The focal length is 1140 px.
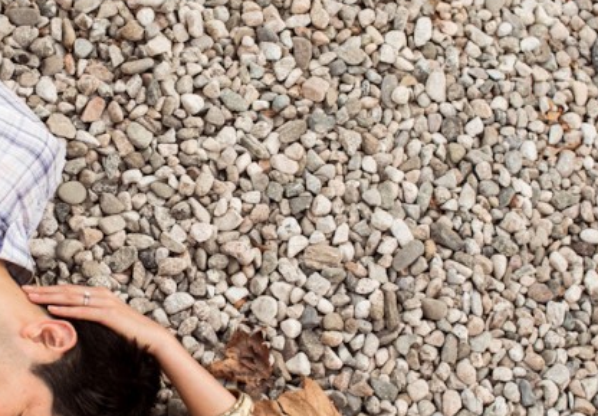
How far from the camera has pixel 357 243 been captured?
3.65m

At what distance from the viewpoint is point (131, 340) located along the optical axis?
3.19 metres

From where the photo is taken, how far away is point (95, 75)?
3616mm

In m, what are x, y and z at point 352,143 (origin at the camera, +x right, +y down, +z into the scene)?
(0.17, -0.21, 3.72)

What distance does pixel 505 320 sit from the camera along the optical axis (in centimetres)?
368

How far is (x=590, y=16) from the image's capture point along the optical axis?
404cm

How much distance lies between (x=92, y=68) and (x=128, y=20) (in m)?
0.20

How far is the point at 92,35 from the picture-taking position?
3648 mm

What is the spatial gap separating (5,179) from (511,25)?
1781mm

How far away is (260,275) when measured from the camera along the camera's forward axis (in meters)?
3.57

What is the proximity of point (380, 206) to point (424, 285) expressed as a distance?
0.29 metres

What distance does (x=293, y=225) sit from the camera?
3.61m

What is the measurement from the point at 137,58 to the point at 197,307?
2.74 ft

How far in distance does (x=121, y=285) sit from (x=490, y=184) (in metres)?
1.24

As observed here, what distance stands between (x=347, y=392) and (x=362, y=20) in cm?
122

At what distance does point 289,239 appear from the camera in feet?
11.8

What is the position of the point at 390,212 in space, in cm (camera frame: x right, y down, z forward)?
(29, 2, 369)

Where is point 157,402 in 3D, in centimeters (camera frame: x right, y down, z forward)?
(-43, 59, 344)
